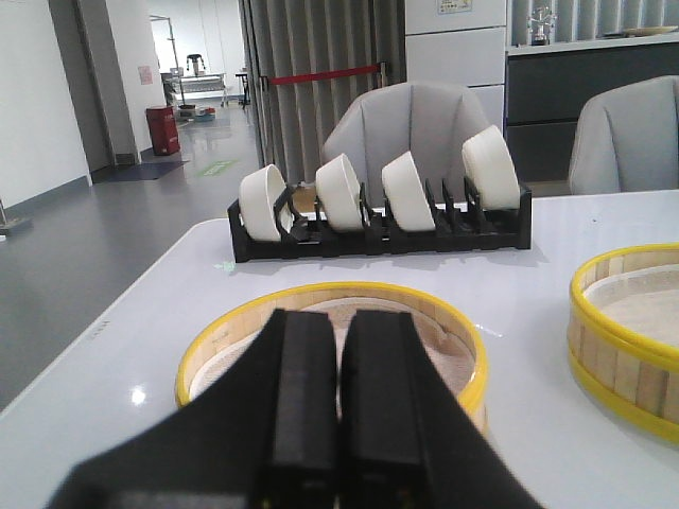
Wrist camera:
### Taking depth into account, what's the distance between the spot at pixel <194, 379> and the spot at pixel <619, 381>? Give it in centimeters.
approximately 31.0 centimeters

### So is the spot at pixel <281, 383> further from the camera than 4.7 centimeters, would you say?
yes

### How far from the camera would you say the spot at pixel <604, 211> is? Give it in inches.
approximately 32.0 inches

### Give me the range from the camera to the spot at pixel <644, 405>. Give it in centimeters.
approximately 36.2 centimeters

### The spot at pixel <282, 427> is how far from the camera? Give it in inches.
approximately 3.0 inches

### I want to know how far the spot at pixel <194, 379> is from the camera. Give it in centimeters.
approximately 39.4 centimeters

